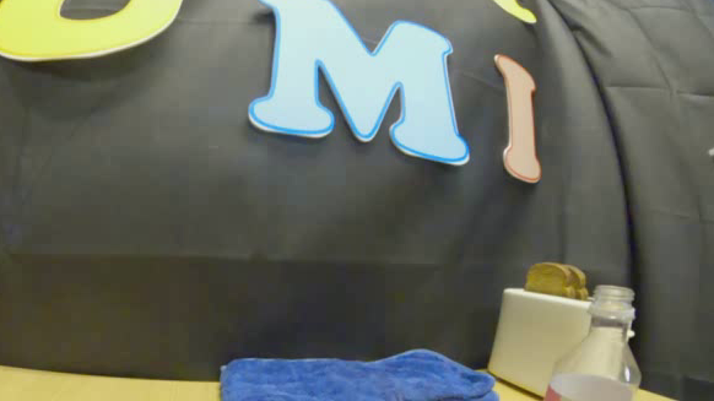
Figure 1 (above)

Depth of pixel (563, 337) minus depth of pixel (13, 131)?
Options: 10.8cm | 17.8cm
10.8cm

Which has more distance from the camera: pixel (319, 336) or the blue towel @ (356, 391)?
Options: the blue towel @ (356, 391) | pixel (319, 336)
pixel (319, 336)

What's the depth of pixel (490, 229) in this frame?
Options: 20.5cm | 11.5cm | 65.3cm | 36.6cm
65.3cm

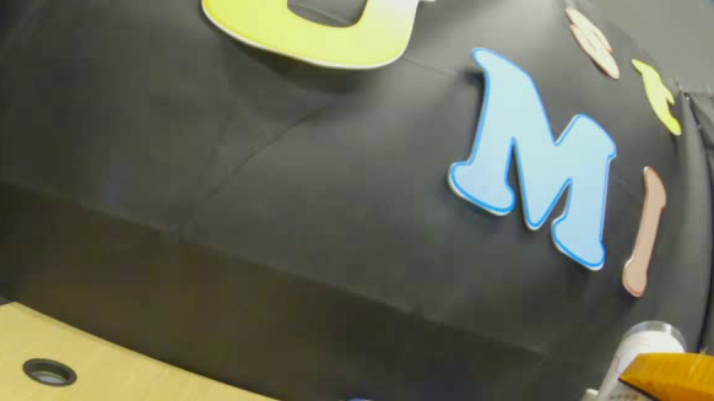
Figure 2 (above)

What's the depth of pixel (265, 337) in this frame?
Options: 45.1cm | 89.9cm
45.1cm

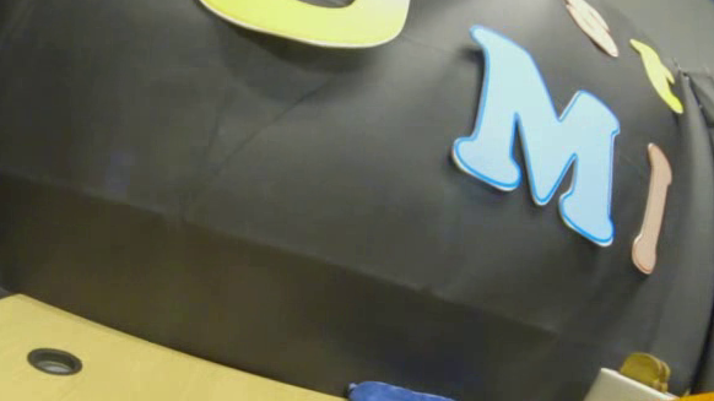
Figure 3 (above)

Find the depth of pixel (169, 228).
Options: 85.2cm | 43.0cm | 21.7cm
43.0cm

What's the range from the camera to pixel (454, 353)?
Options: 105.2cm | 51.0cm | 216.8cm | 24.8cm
51.0cm

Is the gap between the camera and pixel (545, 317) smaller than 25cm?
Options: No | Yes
No

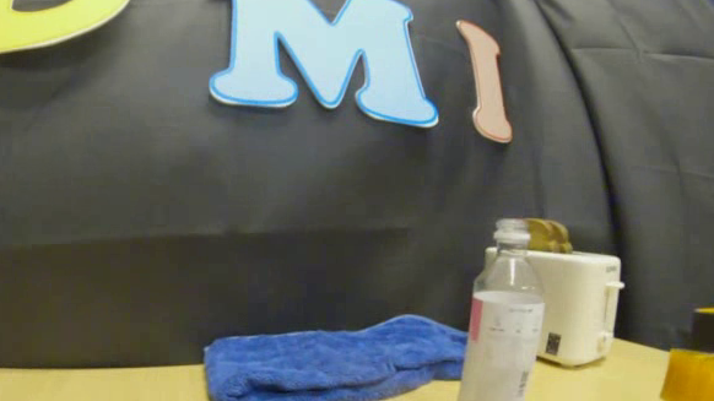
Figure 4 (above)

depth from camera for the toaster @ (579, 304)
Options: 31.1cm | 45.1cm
45.1cm

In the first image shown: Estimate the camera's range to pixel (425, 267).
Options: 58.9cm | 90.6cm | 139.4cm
58.9cm

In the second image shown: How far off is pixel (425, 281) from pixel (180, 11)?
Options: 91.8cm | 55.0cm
55.0cm

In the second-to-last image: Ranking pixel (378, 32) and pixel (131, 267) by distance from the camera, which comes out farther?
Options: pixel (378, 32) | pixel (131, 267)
pixel (378, 32)

